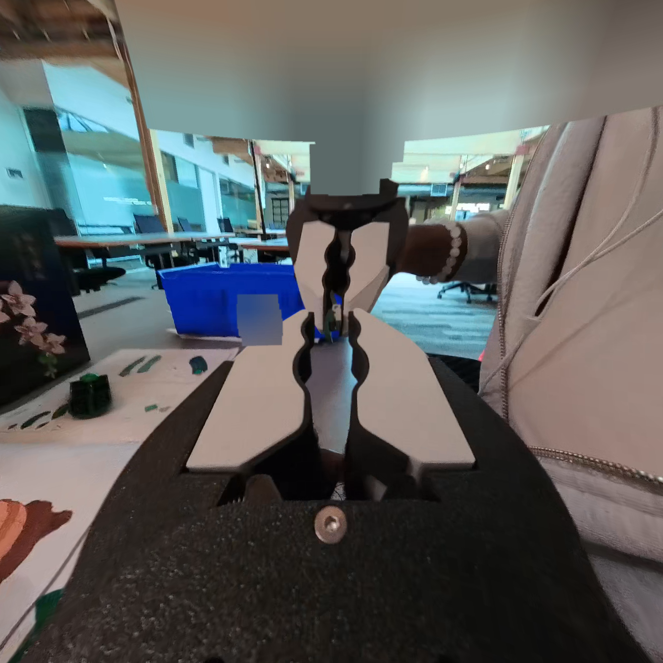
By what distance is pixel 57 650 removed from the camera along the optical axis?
0.04 m

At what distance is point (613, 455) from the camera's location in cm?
12.0

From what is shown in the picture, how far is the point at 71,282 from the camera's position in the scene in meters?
2.09

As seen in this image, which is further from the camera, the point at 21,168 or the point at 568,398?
the point at 21,168

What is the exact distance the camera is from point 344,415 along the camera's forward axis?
272mm

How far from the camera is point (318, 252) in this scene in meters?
0.19

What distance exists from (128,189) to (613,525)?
6.22 m

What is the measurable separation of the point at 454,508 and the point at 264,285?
1.273ft

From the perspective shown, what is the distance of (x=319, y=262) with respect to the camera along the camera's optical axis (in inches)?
7.44

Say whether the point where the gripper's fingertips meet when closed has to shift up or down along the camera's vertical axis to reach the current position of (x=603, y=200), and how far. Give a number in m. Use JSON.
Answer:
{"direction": "up", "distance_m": 0.068}

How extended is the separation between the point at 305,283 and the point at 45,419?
0.28 metres

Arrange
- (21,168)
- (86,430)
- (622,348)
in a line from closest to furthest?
(622,348) → (86,430) → (21,168)

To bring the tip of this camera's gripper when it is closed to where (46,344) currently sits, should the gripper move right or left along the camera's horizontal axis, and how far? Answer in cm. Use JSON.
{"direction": "left", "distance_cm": 32.2}

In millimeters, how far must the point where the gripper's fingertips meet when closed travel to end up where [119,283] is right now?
5061

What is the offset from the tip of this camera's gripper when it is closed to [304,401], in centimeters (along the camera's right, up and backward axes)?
(-0.8, -2.9, 6.5)

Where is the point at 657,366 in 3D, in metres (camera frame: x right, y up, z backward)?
(0.136, -0.014, -0.116)

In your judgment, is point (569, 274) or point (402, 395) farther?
point (569, 274)

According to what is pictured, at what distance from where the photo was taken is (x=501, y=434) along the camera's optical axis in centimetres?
6.9

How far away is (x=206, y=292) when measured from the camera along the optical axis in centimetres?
41.8

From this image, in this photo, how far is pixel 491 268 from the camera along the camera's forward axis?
330 mm

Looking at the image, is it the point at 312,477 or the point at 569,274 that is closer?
the point at 569,274

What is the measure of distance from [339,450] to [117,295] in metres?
0.80

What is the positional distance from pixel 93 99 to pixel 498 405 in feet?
21.13

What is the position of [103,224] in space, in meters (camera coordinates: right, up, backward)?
(-3.685, 1.727, -4.494)

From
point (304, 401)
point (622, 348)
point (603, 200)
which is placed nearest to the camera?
point (304, 401)

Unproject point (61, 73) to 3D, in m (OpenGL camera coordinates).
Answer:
(-3.680, 3.520, -3.789)

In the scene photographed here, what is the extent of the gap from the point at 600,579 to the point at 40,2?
20.579ft
